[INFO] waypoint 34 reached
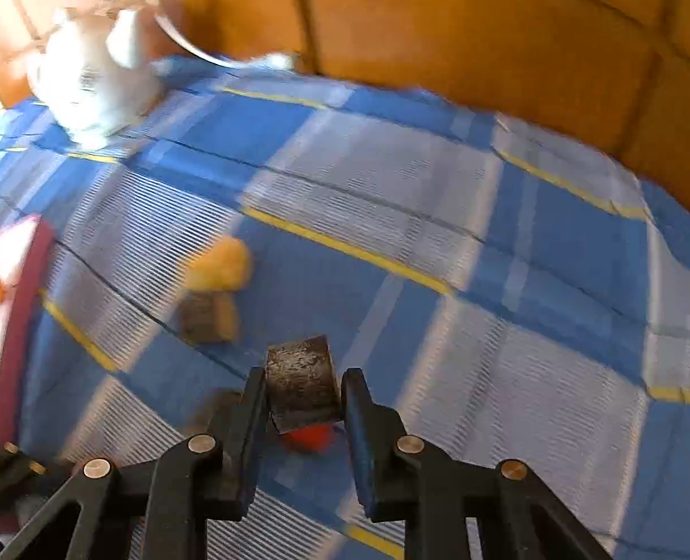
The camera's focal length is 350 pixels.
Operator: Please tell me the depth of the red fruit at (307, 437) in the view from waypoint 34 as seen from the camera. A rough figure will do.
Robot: about 6 inches
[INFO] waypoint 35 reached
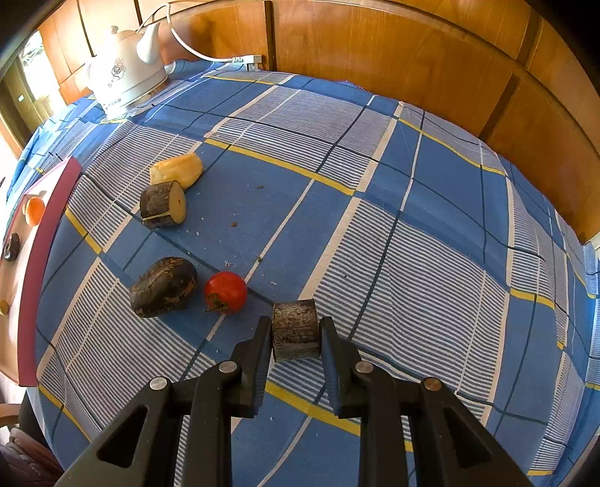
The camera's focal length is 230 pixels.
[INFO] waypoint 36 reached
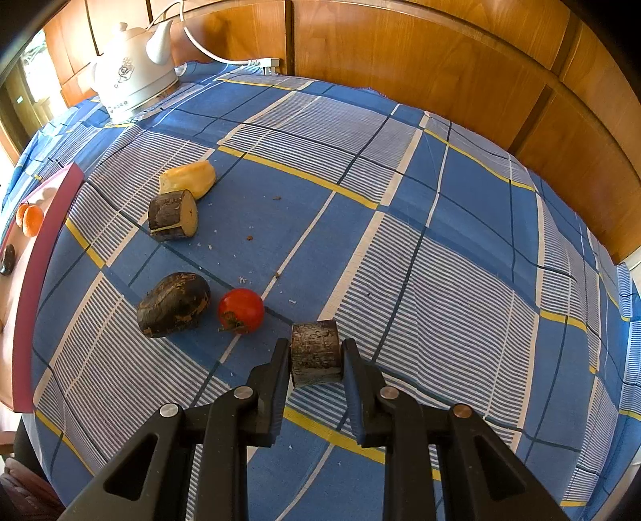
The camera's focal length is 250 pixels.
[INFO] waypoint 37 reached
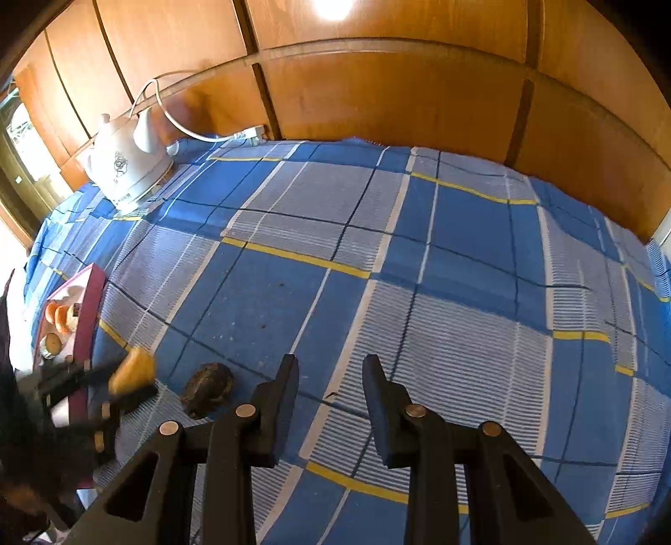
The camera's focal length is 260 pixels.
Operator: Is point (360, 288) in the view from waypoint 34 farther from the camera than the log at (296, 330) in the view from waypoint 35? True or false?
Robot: true
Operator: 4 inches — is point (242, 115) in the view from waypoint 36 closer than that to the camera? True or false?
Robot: false
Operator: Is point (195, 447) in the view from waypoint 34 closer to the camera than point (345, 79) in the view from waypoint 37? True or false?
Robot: true
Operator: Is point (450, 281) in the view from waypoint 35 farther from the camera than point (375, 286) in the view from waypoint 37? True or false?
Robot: false
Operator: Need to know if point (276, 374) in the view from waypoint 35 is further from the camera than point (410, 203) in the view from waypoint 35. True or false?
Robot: false
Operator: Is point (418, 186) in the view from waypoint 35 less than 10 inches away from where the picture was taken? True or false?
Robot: true
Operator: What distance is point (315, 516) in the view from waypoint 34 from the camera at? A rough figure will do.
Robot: about 6 inches
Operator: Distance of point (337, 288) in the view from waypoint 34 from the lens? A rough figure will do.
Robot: about 9 inches
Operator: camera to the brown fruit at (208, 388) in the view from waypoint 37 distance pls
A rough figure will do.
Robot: about 6 inches
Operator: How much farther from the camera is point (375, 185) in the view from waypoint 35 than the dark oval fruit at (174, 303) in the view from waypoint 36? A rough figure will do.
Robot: 3 inches
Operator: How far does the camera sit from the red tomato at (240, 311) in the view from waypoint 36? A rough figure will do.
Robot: about 5 inches
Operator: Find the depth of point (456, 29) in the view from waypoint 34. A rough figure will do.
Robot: about 11 inches
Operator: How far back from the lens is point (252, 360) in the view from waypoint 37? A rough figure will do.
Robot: about 8 inches
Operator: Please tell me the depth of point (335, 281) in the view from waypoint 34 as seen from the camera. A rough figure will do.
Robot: about 9 inches
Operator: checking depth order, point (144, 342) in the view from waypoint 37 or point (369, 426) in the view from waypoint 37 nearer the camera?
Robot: point (369, 426) in the view from waypoint 37
